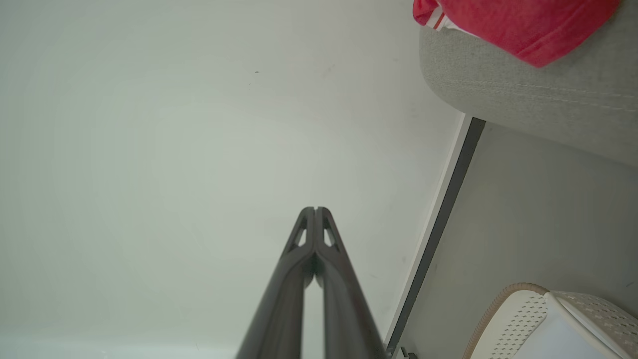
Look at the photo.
In camera coordinates, the grey seat at (x=538, y=104) has a depth of 18.6cm.
Along the camera's viewing axis, the white basket at (x=518, y=318) is 40.1cm out.
Of the point at (x=538, y=109) and the point at (x=449, y=222), the one nearer the lens is the point at (x=538, y=109).
Looking through the camera, the point at (x=552, y=95) is about 16.8cm away.
By my estimate, the point at (x=448, y=312) is 75.2cm from the camera.
